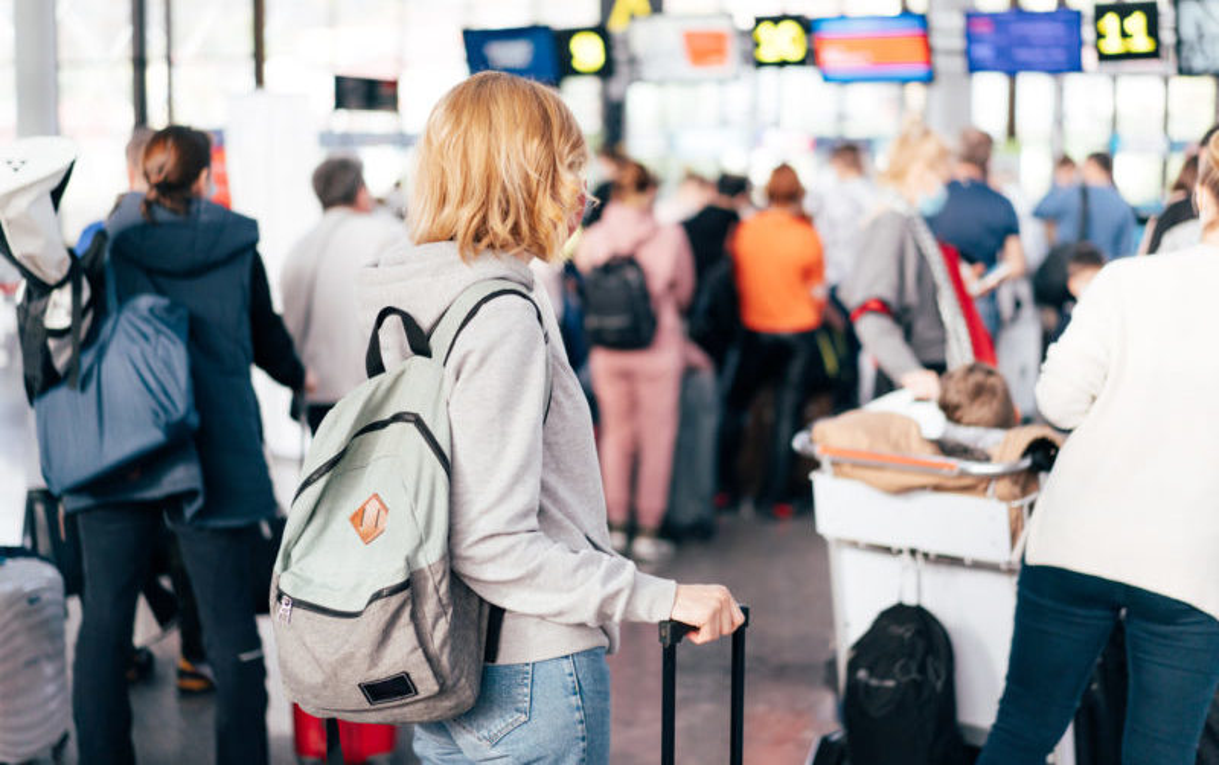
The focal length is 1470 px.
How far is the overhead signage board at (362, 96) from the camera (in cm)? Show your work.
Edge pixels: (334, 92), (398, 94)
Real size ~ 35.8 cm
Size in the image = sqrt((398 - 334)**2 + (94 - 92)**2) = 64 px
Distance from the camera = focal length * real size / size in the image = 1470 * 35.8 / 64 = 822.3 cm
